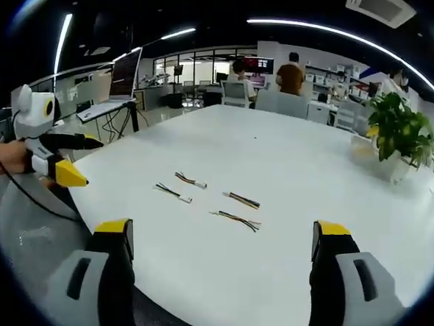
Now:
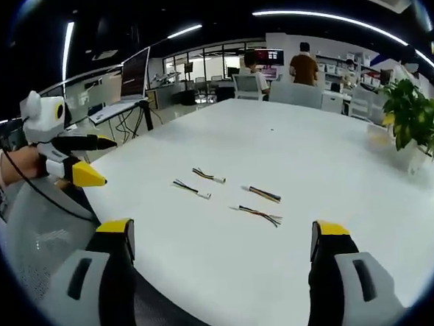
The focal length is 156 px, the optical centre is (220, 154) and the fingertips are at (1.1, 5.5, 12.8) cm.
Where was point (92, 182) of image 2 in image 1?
[74, 182]
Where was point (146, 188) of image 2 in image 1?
[129, 189]
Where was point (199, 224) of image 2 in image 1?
[180, 227]
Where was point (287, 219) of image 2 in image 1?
[266, 225]
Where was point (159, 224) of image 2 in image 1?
[142, 226]
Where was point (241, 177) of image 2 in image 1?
[222, 183]
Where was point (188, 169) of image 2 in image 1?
[171, 173]
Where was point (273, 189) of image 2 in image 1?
[253, 196]
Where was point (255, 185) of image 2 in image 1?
[235, 192]
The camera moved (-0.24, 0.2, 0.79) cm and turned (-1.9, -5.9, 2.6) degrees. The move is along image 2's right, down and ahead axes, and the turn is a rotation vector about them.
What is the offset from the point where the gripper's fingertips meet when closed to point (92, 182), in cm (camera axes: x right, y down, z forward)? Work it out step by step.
Match in image 1: (74, 182)
Lens distortion: too large to triangulate
Depth ≈ 13.8 cm
Right of the camera ≈ -15.4 cm
Down from the camera ≈ 3.3 cm
From the fingertips = (right, down, depth) - fingertips = (-15.4, 3.3, 13.8) - (1.1, 5.5, 12.8) = (-16.5, -2.2, 1.0) cm
Would closing now pinch that exact spot? no
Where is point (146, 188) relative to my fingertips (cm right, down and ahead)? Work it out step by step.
Match in image 1: (129, 189)
Lens distortion: too large to triangulate
Depth ≈ 32.2 cm
Right of the camera ≈ -17.0 cm
Down from the camera ≈ 7.6 cm
From the fingertips = (right, down, depth) - fingertips = (-17.0, 7.6, 32.2) - (1.1, 5.5, 12.8) = (-18.1, 2.1, 19.4) cm
Would closing now pinch that exact spot? no
